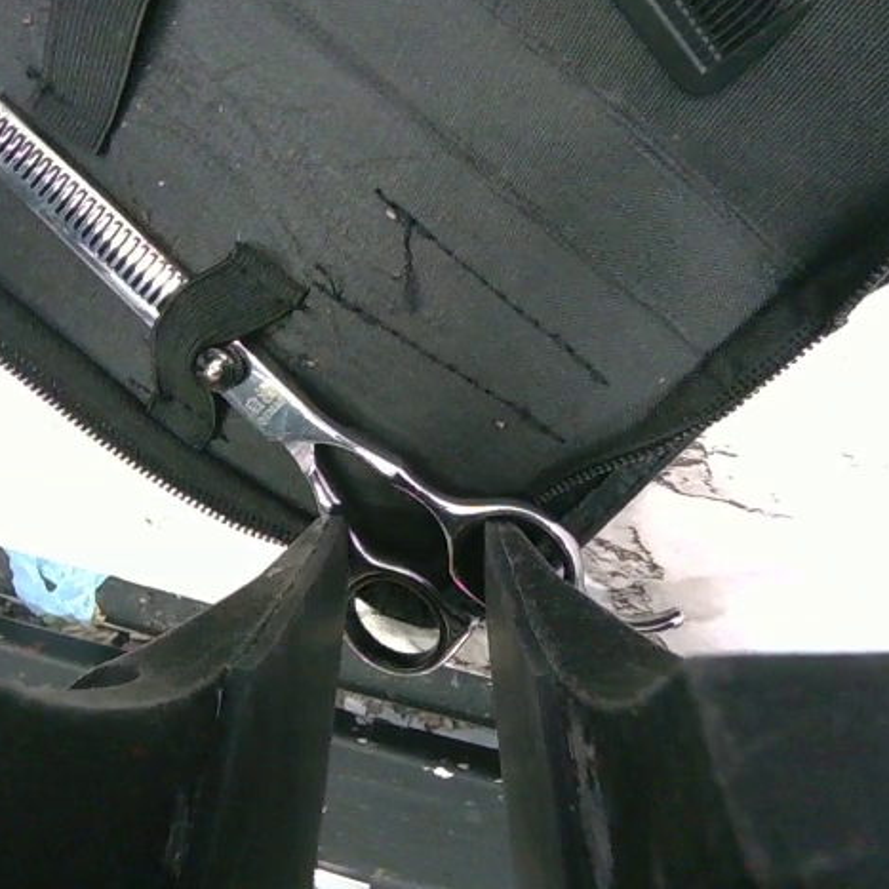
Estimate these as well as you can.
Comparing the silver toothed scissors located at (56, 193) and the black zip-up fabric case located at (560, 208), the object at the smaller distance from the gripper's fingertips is the black zip-up fabric case.
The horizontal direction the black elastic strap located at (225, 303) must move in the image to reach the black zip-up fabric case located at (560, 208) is right.
